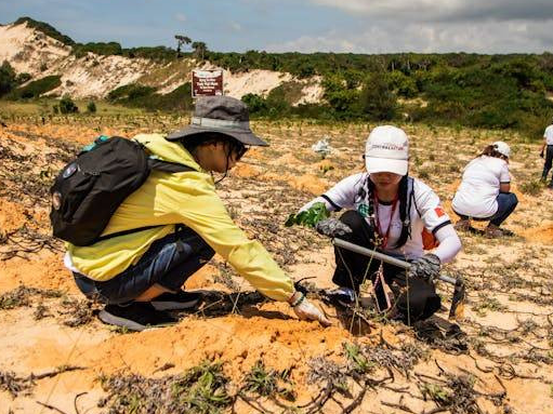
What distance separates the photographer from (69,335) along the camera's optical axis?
2.48m

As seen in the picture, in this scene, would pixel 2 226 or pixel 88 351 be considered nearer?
pixel 88 351

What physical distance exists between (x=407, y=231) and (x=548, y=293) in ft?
6.21

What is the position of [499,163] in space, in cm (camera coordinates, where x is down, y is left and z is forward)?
(-50, -257, 541)

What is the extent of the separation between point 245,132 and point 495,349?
6.42ft

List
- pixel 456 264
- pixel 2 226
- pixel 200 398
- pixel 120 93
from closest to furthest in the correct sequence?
pixel 200 398, pixel 2 226, pixel 456 264, pixel 120 93

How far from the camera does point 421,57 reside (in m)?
38.3

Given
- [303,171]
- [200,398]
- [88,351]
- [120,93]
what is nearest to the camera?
[200,398]

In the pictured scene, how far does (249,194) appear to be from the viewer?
6680 mm

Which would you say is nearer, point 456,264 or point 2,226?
point 2,226

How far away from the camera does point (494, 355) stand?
8.82ft

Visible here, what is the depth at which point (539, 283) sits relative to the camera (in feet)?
13.4

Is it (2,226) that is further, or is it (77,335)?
(2,226)

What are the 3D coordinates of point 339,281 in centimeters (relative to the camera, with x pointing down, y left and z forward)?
(47, -40, 302)

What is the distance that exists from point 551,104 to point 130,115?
22.3 meters

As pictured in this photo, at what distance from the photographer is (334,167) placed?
1023cm

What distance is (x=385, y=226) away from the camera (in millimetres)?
2864

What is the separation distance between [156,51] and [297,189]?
133 feet

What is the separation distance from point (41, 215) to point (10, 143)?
2926 millimetres

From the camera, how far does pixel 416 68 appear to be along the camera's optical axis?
34966mm

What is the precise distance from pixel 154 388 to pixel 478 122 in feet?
79.6

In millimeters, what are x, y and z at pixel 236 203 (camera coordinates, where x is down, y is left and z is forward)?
(-43, 511, 6059)

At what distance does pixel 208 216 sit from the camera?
7.11 feet
